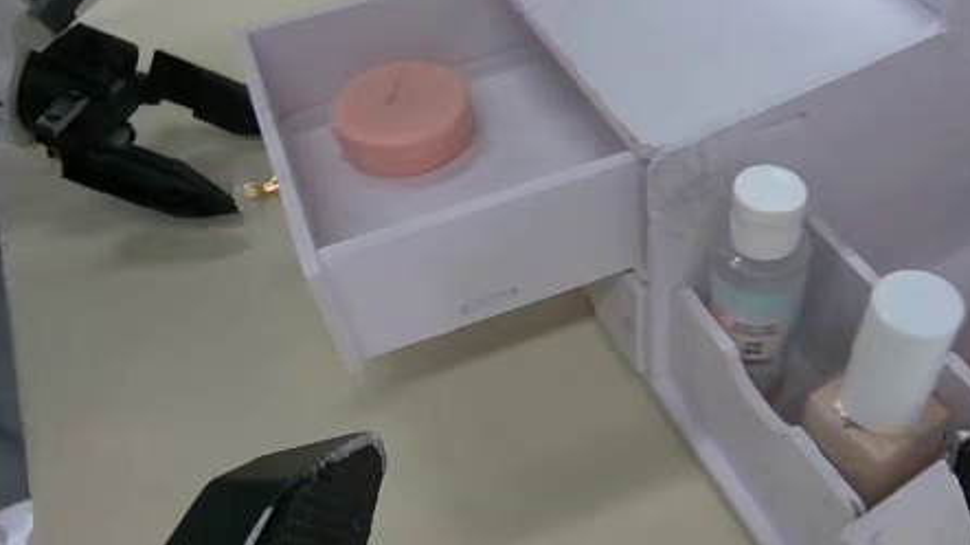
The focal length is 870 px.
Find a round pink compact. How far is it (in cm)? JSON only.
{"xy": [402, 121], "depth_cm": 32.3}
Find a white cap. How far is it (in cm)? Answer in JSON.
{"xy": [767, 194], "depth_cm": 25.7}
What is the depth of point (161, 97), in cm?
43.2
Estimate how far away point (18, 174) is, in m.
0.45
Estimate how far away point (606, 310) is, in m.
0.35
